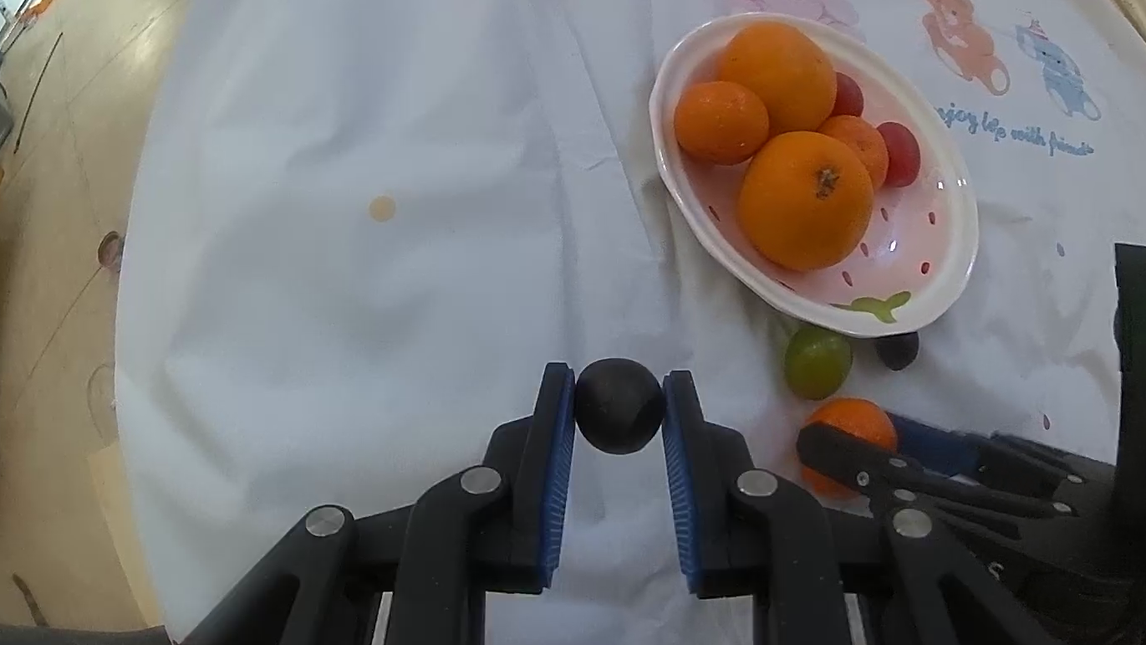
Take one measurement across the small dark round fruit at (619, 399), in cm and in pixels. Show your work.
Real size ≈ 2.3 cm
Edge pixels: (619, 358), (619, 453)
Apparent size = 453 − 358 = 95 px
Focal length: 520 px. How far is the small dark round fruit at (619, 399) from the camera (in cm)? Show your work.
Distance from the camera = focal length × real size ÷ apparent size = 520 × 2.3 ÷ 95 = 12.6 cm
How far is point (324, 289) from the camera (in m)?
0.170
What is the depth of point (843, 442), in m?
0.169
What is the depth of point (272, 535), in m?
0.132
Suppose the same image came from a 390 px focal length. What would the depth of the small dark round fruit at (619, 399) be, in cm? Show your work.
Distance from the camera = focal length × real size ÷ apparent size = 390 × 2.3 ÷ 95 = 9.4 cm
